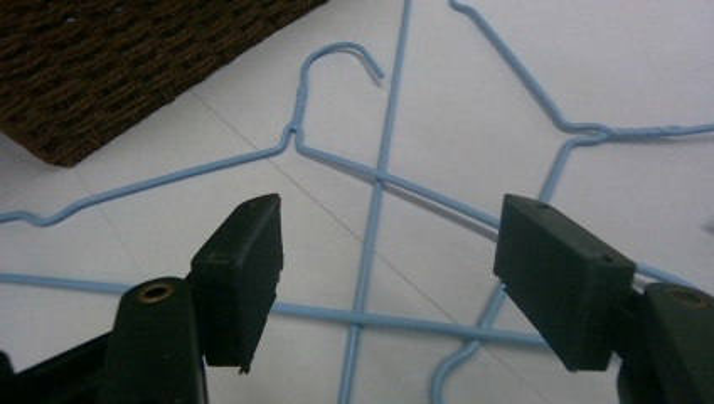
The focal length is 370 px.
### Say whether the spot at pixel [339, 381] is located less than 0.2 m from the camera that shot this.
Yes.

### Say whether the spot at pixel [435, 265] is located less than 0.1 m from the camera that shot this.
No.

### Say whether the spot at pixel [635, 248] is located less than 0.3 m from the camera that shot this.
Yes.

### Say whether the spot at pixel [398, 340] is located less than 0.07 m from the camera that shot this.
No.

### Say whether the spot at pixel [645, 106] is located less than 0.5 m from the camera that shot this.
Yes.

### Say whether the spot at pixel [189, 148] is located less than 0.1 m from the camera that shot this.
No.

